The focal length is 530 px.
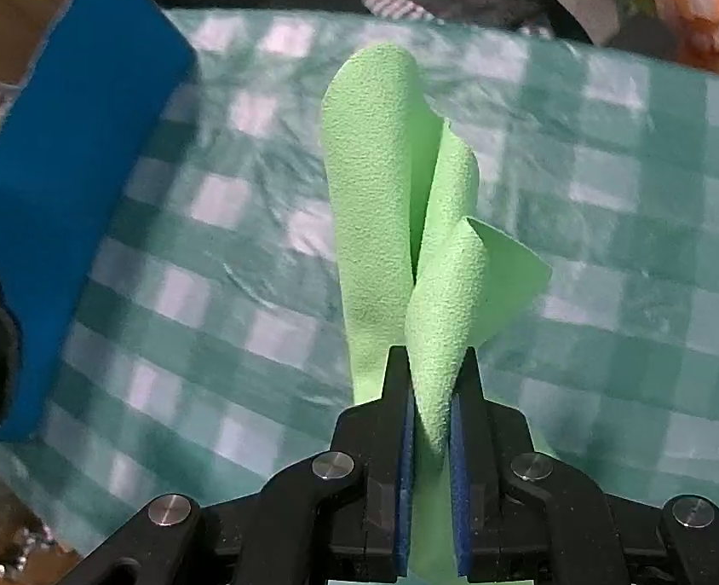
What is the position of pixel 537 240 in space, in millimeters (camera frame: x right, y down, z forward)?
(85, -24, 240)

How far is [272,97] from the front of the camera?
12.13 inches

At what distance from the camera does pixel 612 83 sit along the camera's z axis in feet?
0.798

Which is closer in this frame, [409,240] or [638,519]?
[638,519]

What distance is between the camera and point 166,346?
11.51 inches

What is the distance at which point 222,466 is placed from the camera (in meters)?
0.265

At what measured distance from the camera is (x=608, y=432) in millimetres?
211

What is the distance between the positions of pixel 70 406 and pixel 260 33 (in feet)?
0.924

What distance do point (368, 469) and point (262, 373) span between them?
0.193m

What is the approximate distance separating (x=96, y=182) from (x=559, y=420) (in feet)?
0.996

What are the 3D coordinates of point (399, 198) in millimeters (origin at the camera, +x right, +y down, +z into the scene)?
(10, -23, 128)

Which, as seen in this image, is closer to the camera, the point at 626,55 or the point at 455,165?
the point at 455,165

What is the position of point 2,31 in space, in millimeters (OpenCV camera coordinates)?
(-346, -225, 362)

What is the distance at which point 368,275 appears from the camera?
0.135 m

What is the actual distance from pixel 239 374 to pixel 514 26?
1.443 feet

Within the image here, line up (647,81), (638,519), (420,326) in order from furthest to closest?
(647,81) → (420,326) → (638,519)

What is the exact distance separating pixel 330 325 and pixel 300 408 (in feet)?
0.148

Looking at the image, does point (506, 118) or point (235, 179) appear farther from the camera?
point (235, 179)

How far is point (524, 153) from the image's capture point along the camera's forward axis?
0.825 feet

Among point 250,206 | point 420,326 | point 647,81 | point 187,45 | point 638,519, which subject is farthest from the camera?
point 187,45

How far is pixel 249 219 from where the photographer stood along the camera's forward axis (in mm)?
293

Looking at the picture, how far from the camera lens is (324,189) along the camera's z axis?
11.10 inches

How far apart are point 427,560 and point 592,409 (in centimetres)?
12.2
